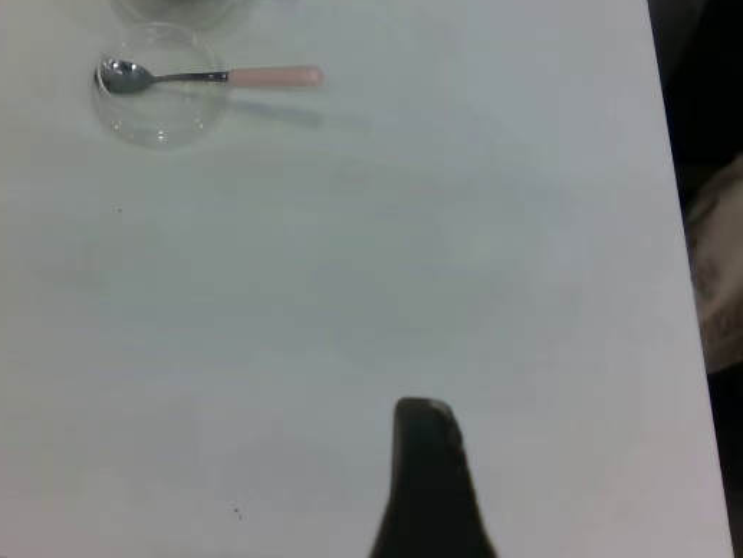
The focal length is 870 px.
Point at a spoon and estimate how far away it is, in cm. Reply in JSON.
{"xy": [125, 76], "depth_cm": 56.3}
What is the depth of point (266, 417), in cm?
46.4
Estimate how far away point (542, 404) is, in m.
0.47
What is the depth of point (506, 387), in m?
0.48
